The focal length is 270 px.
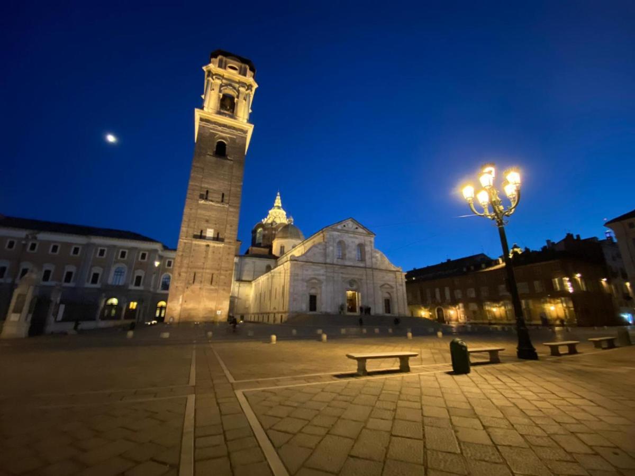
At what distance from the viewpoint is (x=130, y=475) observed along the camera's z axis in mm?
2383

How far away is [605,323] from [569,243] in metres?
11.0

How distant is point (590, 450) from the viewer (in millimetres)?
2832

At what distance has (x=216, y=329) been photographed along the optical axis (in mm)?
24516

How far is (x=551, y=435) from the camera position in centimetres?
320

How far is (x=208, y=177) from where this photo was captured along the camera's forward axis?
37.1m

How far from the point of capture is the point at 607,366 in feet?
24.8

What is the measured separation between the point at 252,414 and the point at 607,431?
4547 mm

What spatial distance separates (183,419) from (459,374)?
6.14 m

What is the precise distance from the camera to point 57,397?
4.66 m

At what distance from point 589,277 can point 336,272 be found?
30904mm

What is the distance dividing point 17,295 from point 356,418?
2497 centimetres

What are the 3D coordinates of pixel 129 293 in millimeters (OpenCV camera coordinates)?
(-26137, 7756, 37125)

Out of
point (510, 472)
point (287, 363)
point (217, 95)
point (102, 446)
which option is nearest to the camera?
point (510, 472)

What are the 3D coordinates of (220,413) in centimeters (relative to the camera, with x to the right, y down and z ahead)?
(-143, 258, 393)

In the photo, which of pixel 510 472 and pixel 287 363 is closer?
pixel 510 472

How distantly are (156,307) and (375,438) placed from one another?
44.2 meters

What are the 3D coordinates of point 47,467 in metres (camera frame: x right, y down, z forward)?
(-2.52, 2.15, 2.50)

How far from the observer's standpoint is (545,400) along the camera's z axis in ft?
14.8

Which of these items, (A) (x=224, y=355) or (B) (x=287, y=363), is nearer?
(B) (x=287, y=363)

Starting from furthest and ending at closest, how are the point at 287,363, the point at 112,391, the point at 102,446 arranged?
the point at 287,363 > the point at 112,391 > the point at 102,446

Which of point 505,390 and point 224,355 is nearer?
point 505,390

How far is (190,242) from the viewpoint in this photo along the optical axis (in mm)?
33500
